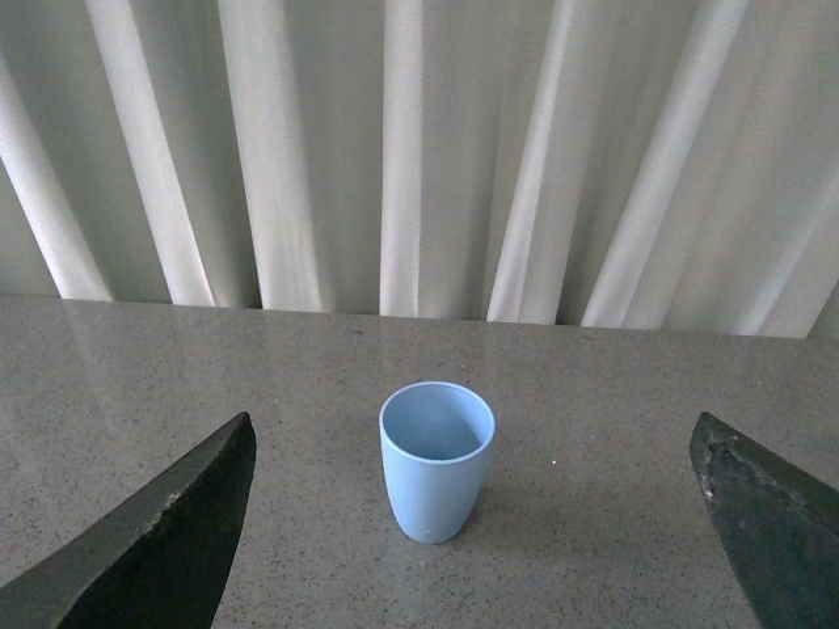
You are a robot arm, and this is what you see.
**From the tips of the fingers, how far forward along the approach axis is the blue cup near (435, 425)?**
Around 0.232 m forward.

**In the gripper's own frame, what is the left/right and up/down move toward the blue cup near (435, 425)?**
Go 0.005 m right and 0.200 m down.

